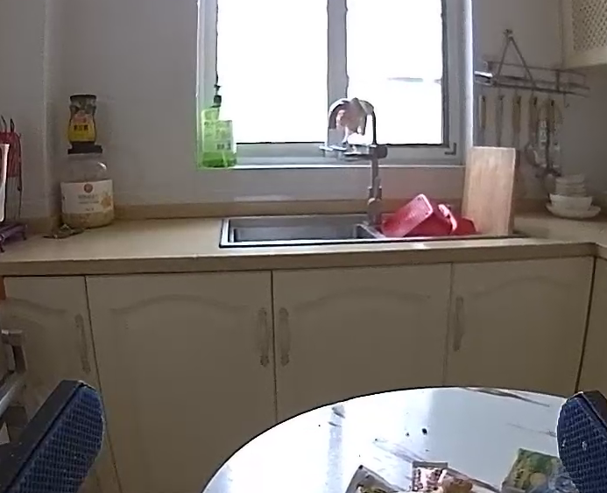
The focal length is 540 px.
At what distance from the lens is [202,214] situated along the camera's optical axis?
174.5 centimetres

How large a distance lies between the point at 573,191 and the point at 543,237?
1.411 ft

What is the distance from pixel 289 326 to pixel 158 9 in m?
1.092

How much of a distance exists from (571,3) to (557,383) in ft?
4.387

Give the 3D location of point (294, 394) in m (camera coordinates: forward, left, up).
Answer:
(1.356, 0.024, -0.371)

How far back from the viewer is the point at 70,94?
1.623 metres

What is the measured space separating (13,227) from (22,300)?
25.6 centimetres

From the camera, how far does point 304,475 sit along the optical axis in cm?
51.5

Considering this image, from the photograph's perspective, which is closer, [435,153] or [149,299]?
[149,299]

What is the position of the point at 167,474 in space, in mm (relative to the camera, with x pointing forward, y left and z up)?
(1360, 365, -605)

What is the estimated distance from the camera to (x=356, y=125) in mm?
1623

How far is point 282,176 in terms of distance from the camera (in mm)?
1769

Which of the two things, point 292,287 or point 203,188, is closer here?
point 292,287

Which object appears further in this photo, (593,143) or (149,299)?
(593,143)

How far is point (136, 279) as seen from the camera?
125.6 cm

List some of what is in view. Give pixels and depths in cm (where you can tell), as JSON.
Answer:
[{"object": "drink carton", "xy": [537, 477], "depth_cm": 45.9}, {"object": "cutting board", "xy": [489, 188], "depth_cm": 157.9}, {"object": "sink", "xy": [296, 229]}]

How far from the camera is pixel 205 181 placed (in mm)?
1746

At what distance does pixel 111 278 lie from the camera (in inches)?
49.11
